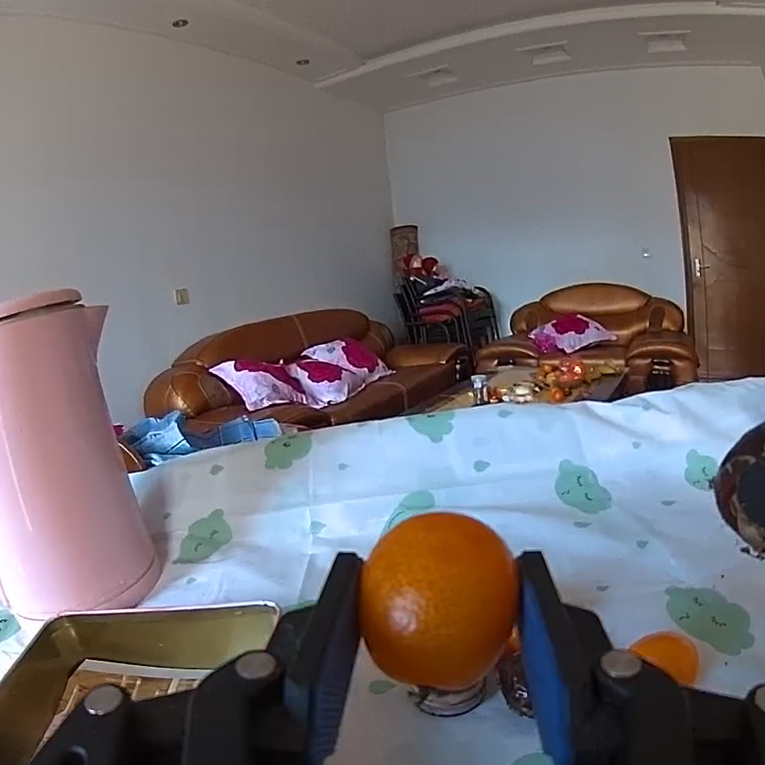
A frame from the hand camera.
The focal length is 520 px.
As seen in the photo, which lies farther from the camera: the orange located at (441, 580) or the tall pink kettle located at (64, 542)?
tall pink kettle
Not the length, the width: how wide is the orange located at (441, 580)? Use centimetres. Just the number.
3.3
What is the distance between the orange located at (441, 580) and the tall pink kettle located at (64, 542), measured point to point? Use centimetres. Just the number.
31.4
